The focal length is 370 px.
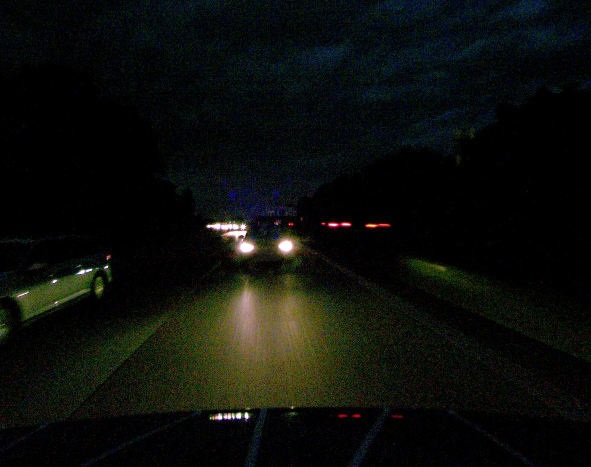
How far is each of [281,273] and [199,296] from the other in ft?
12.3

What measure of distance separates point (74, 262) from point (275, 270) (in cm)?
677

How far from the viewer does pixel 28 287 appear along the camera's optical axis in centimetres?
491

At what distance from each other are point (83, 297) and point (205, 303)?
7.54 ft

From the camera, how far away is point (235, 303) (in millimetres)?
7488

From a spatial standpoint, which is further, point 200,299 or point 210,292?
point 210,292

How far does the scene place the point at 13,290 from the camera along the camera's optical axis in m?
4.63

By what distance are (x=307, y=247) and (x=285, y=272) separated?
10.7m

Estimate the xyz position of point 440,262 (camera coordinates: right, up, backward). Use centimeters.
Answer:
(276, -55, -729)

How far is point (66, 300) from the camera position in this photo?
228 inches

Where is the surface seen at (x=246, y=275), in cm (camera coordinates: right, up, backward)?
(-154, -130, -1133)

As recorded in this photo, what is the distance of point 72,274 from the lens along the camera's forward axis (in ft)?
19.9

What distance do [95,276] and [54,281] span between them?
53.2 inches

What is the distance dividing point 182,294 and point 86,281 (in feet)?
8.01

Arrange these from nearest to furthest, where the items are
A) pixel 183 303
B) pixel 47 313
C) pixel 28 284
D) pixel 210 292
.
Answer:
pixel 28 284 < pixel 47 313 < pixel 183 303 < pixel 210 292

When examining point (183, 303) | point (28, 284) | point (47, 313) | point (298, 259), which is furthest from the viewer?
point (298, 259)

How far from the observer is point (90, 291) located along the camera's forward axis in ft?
21.8

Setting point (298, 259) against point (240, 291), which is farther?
point (298, 259)

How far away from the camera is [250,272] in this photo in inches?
472

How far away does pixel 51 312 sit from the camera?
5380 millimetres

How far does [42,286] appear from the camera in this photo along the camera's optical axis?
17.0 ft

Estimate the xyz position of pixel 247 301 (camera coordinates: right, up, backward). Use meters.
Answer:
(-1.02, -1.43, -7.63)
